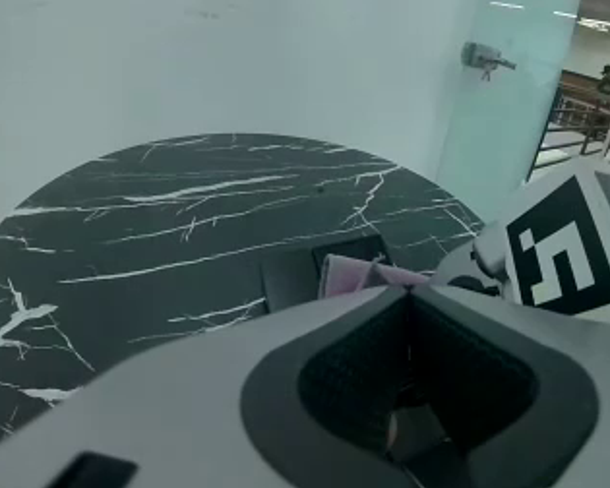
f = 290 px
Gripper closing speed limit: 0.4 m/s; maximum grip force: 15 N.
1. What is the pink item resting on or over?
The pink item is over the dark table, next to a flat black object.
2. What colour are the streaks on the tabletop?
The streaks are white.
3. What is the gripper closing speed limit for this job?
The gripper closing speed limit is 0.4 m/s.
4. How far back from the lens is the point located at (349, 246)?
11.2 inches
5. What's the depth to point (487, 359)?
2.8 inches
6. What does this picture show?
A gripper is held over a round, dark marble-patterned table with a pink item and a flat dark object on it, near a glass door.
